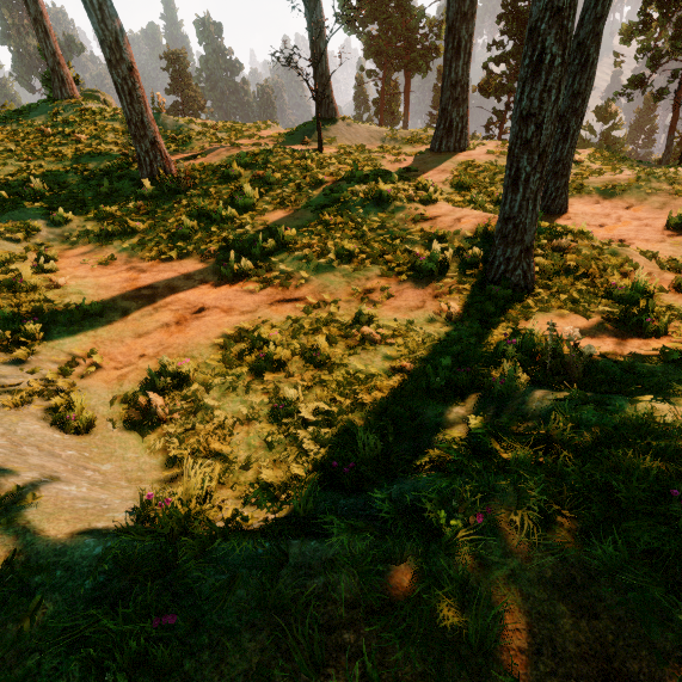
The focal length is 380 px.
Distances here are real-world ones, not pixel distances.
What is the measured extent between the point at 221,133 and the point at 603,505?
2007 centimetres

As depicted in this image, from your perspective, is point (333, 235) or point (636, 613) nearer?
point (636, 613)

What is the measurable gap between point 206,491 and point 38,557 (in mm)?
1202

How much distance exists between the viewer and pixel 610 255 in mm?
7535

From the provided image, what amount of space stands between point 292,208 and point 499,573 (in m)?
9.95

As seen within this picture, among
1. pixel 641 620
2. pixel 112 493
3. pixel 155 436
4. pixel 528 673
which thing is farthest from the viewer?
pixel 155 436

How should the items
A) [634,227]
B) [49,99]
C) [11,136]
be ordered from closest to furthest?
[634,227], [11,136], [49,99]

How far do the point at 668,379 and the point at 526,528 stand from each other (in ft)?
9.93

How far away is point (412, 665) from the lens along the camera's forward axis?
1.60m

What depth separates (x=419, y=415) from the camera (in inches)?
171

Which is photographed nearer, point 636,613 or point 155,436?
point 636,613

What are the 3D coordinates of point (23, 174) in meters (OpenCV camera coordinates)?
(-9.79, -5.11, 11.87)

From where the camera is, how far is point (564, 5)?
480 cm

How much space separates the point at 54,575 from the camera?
1967 mm

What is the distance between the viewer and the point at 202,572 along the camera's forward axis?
198 centimetres

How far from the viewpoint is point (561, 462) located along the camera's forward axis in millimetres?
2599

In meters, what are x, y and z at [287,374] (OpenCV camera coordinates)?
(-0.74, 0.47, 5.30)

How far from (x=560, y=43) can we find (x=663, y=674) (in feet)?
21.0

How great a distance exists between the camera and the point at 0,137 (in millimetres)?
15125

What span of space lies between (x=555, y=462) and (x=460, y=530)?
1150 millimetres

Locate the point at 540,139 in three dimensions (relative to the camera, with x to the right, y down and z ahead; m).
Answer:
(2.86, -2.89, 5.52)

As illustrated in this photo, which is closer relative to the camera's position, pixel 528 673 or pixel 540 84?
pixel 528 673

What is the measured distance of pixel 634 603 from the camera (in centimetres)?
189
